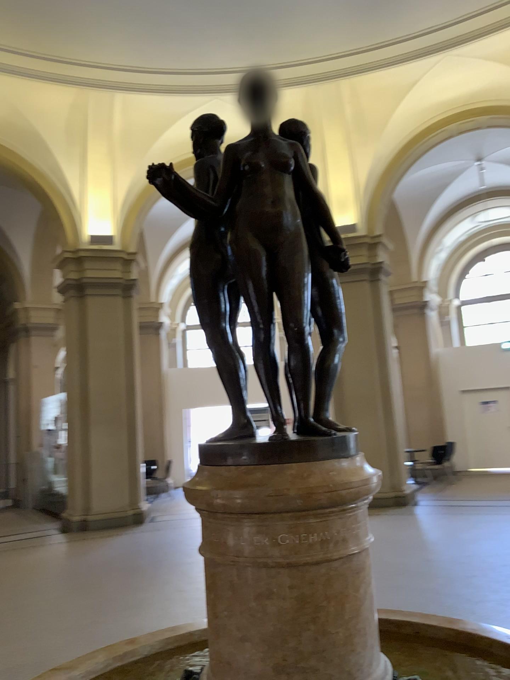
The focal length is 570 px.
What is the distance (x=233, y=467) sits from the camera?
4.52 feet

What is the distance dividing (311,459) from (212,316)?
0.50 meters

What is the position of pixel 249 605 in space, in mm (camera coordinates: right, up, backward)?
(-15, -627, -1332)

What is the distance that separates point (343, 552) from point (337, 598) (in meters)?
0.10

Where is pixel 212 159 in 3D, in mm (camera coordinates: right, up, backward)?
(-125, 513, -1630)

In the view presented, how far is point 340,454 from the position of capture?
1.40 m

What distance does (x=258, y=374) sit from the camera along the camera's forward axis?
148cm

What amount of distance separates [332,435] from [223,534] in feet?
1.18

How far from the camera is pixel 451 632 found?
2.08 metres

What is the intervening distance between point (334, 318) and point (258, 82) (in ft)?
2.27

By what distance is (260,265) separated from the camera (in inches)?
56.7

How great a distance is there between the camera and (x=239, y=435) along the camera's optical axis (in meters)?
1.50

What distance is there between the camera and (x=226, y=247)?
1.62m

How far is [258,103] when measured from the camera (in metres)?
1.48

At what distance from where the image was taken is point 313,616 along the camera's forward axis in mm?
1309

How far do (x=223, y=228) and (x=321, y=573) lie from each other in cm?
93

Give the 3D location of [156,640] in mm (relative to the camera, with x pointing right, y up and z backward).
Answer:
(-385, -1170, -2199)
